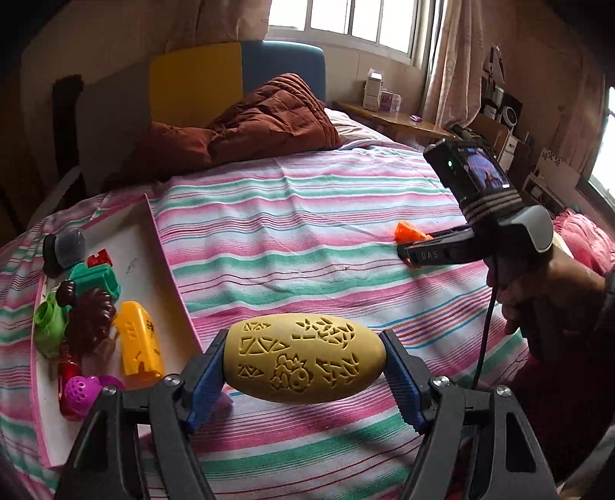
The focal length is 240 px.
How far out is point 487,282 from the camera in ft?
0.60

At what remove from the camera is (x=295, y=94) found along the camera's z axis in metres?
0.50

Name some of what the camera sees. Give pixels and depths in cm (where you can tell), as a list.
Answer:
- pink-rimmed tray (157, 247)
- striped bedspread (292, 230): 28.4 cm
- yellow block (137, 342): 13.6 cm

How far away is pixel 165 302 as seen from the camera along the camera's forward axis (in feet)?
0.62

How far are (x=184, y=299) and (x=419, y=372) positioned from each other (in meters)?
0.20

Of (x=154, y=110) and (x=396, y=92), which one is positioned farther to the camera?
(x=396, y=92)

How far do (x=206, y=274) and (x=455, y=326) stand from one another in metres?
0.25

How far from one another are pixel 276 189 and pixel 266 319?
29.2cm

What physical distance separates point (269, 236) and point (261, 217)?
0.04 metres

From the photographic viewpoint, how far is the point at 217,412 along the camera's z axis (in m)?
0.13

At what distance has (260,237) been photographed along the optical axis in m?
0.27

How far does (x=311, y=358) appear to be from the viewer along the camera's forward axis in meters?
0.09

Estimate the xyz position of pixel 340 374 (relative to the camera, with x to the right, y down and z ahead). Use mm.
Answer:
(13, 41, 84)

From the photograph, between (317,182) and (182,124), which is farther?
(182,124)

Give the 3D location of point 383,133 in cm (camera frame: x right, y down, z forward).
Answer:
(34.6, -59.7, 88.0)

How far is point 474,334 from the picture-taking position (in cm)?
19.3

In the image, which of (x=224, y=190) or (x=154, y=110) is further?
(x=154, y=110)

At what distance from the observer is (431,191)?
42.1 centimetres
